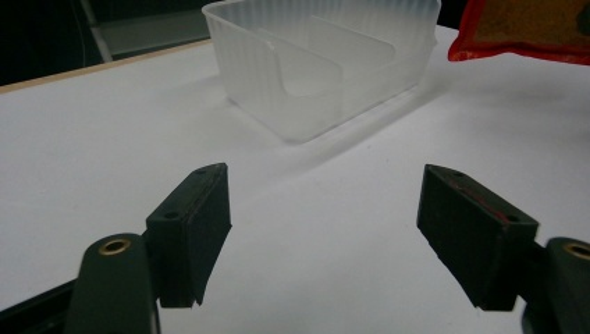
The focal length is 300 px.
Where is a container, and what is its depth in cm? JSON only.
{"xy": [320, 57], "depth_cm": 27.4}
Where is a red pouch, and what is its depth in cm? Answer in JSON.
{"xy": [532, 28], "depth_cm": 28.8}
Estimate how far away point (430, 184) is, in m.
0.096
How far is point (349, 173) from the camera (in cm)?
25.3
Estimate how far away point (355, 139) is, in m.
0.286
